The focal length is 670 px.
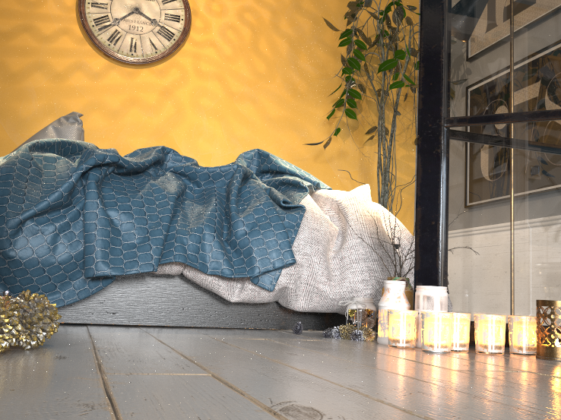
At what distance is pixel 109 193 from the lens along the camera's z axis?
2.17m

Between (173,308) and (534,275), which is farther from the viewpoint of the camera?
(173,308)

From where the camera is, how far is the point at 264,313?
7.63ft

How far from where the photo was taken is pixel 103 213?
6.82 feet

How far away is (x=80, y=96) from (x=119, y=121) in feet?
0.94

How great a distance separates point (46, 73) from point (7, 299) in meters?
3.39

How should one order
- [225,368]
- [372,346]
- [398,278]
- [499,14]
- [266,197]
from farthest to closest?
[266,197] > [398,278] > [499,14] > [372,346] > [225,368]

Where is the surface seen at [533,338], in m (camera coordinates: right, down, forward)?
(0.63, 0.32, 1.66)

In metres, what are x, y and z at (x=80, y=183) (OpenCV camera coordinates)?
(-0.62, -0.08, 2.13)

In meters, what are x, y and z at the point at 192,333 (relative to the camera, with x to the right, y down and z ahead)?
(-0.26, 0.36, 2.01)

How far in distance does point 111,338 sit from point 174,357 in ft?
1.50

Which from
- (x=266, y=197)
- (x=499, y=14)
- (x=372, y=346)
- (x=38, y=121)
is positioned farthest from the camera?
(x=38, y=121)

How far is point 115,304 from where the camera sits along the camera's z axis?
2.19 metres

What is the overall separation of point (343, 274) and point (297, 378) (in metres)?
1.25

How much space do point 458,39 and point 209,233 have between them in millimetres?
992

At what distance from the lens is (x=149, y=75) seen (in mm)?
4486

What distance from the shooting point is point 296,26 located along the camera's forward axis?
15.8ft

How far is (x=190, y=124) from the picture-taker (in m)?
4.53

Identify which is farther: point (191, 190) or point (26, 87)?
point (26, 87)

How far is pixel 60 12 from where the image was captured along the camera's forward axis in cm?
436

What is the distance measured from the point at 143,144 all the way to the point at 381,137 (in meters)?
1.56

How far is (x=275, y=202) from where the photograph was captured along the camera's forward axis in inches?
95.0

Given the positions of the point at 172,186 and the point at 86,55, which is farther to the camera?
the point at 86,55
